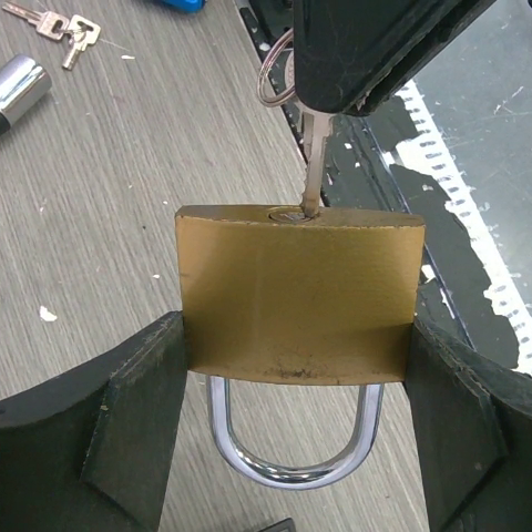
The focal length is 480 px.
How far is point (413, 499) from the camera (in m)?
0.303
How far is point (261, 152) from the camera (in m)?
0.342
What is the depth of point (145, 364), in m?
0.106
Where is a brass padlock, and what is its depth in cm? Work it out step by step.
Location: (300, 283)
Endpoints: (181, 291), (414, 299)
Size in the image = sqrt((414 - 181)^2 + (299 - 291)^2) = 233 px
True size ≈ 6.4 cm
Depth = focal length * true size / size in the image = 480 * 6.4 / 233 = 13.2 cm
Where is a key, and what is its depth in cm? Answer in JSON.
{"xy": [49, 22], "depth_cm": 31.3}
